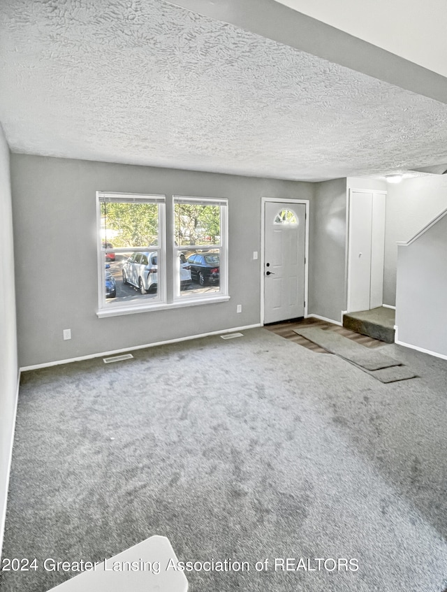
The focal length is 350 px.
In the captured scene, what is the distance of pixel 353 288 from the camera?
5.70 m

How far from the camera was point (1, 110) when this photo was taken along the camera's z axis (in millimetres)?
2350

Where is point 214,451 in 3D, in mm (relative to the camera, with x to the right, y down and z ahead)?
(-67, 1106, 2484)

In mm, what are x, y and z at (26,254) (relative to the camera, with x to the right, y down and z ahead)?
(-2122, -443, 3748)

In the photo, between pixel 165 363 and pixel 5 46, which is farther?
pixel 165 363

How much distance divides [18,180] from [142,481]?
10.6 ft

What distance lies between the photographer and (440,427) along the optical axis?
2.76 m

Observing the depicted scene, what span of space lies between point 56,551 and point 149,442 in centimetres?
95

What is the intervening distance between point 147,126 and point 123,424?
7.78 ft

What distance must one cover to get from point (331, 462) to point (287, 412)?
27.0 inches

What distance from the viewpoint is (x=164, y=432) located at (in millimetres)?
2721

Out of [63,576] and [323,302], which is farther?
[323,302]

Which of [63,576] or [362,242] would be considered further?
[362,242]

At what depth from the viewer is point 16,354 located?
3.43 meters

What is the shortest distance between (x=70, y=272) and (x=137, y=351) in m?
1.27

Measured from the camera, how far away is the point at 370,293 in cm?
595

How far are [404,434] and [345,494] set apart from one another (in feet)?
2.93

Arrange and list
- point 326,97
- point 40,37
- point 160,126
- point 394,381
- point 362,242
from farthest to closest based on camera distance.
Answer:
point 362,242, point 394,381, point 160,126, point 326,97, point 40,37

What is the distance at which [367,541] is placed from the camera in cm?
176

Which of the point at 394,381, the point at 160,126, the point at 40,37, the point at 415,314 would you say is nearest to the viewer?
the point at 40,37

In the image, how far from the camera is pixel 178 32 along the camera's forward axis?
142 centimetres

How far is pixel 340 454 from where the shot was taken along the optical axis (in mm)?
2434

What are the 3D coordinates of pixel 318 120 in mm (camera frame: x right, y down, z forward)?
(698, -1284, 2553)
